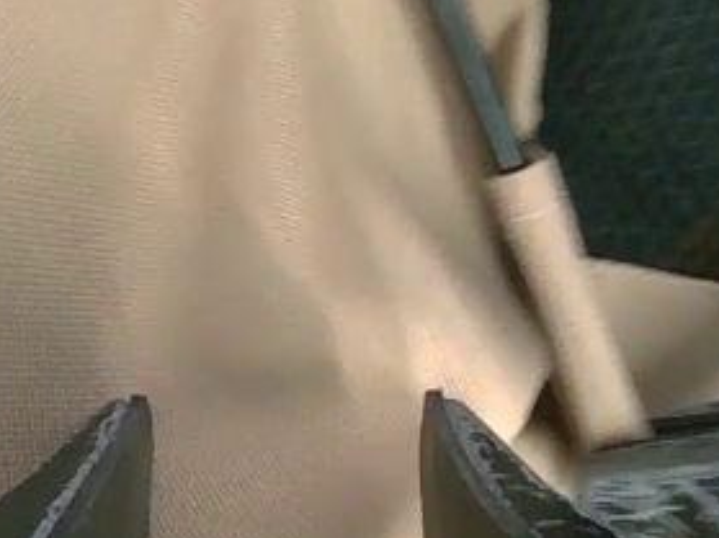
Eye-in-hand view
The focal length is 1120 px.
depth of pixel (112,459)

~0.117m

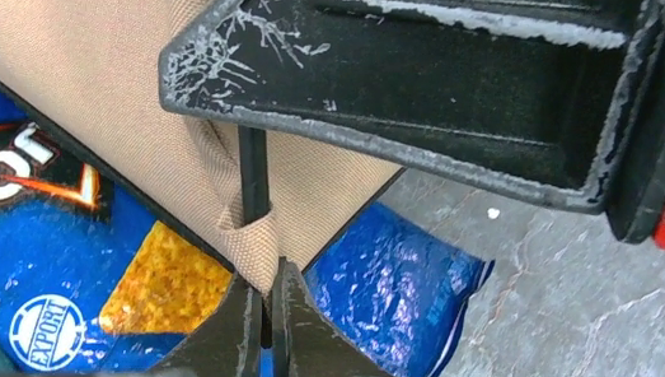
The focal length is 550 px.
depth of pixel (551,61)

~0.086m

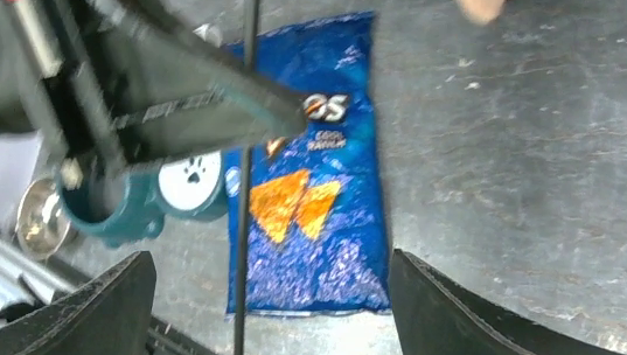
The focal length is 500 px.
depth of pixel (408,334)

~0.124m

